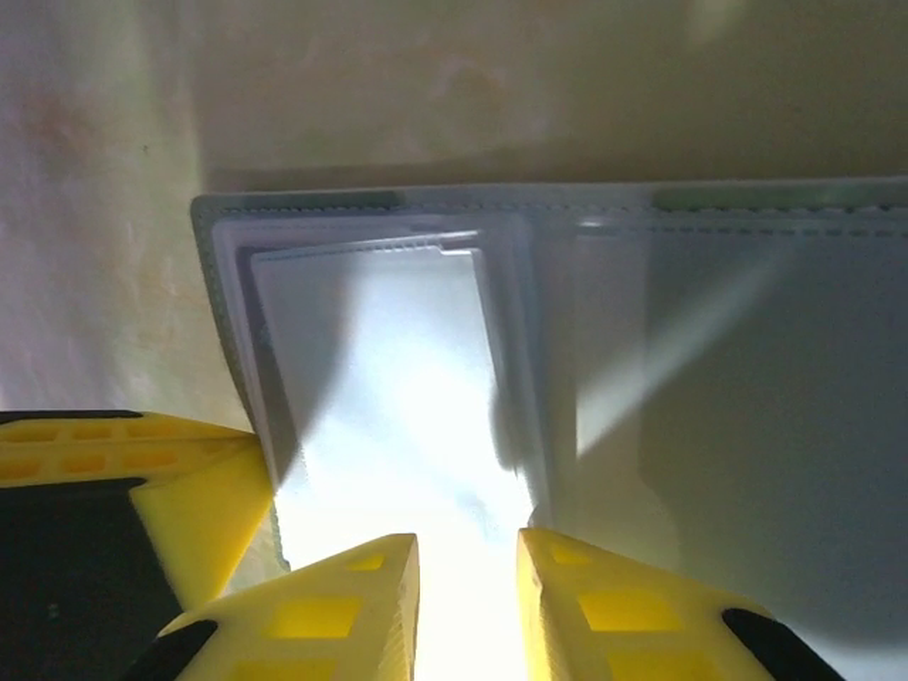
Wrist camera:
the card holder at (738, 369) left-right offset from the fingertips: right by 36 mm
vertical fingertip jog to the card holder at (738, 369) in wrist frame: up by 38 mm
the card holder at (738, 369) observed depth: 74 mm
